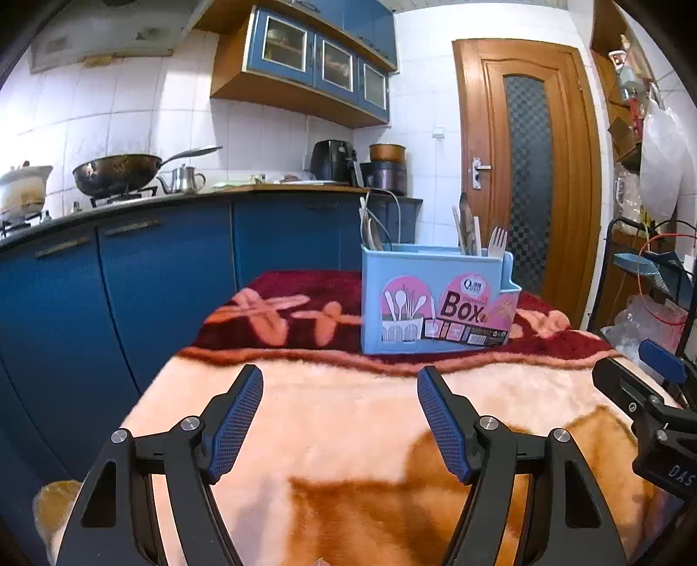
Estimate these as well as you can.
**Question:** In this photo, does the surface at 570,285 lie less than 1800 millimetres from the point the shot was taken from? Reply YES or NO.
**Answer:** YES

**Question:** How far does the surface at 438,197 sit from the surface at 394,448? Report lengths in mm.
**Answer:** About 1614 millimetres

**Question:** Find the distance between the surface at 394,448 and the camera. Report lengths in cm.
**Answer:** About 15.9 centimetres

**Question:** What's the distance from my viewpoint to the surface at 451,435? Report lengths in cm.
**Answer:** About 7.5 centimetres

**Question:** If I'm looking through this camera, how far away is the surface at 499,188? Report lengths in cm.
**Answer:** About 118.6 centimetres

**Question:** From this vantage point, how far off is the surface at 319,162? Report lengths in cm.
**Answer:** About 125.0 centimetres

